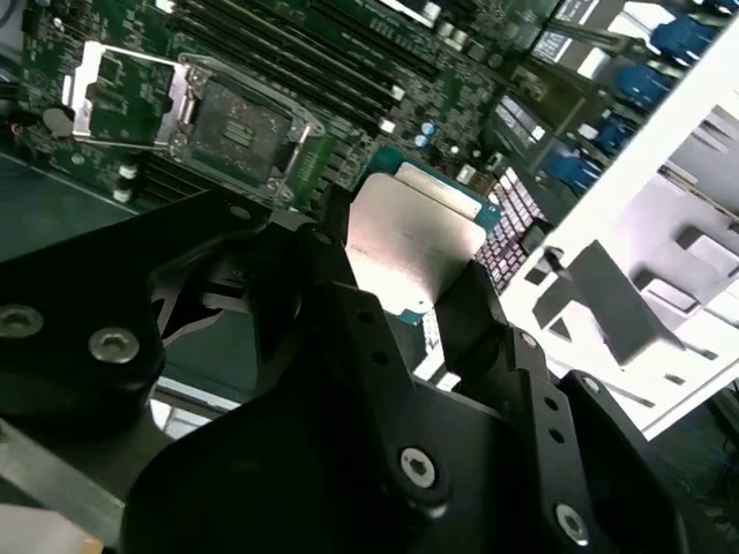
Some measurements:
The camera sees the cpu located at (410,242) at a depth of 0.143m.
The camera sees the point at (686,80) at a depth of 0.154m.
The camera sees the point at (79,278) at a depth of 0.070m.
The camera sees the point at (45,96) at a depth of 0.308m.
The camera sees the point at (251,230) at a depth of 0.103m.
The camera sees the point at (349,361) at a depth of 0.074m.
